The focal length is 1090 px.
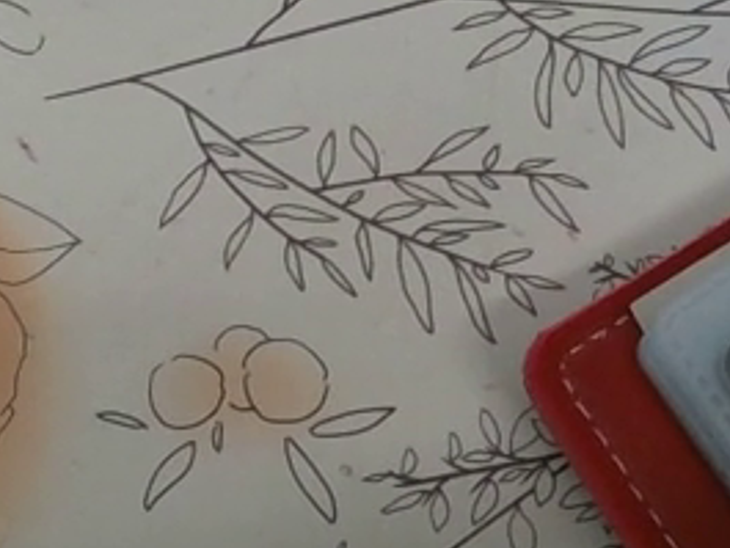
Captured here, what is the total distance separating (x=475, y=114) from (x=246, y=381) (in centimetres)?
3.9

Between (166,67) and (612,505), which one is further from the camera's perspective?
(166,67)

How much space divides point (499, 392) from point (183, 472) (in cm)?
3.4

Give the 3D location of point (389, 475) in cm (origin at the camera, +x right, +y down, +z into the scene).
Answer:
(0.2, 2.1, 11.3)

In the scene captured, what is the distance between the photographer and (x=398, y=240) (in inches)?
4.71

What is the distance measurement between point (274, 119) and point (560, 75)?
0.108 feet

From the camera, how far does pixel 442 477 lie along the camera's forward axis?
113mm

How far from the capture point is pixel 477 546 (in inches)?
4.37

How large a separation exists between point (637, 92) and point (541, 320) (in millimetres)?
29

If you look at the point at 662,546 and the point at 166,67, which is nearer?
the point at 662,546

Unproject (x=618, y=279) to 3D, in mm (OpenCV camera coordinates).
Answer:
(27, 1, 118)

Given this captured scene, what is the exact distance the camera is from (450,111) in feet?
0.405

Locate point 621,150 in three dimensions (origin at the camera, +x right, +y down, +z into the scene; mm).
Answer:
(28, -14, 122)

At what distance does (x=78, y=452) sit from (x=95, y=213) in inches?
1.06

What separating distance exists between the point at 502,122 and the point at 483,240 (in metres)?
0.014

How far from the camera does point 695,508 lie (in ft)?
0.339

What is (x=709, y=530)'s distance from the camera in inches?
4.05

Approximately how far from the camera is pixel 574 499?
0.368ft

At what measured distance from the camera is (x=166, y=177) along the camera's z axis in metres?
0.122

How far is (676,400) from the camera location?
105 millimetres
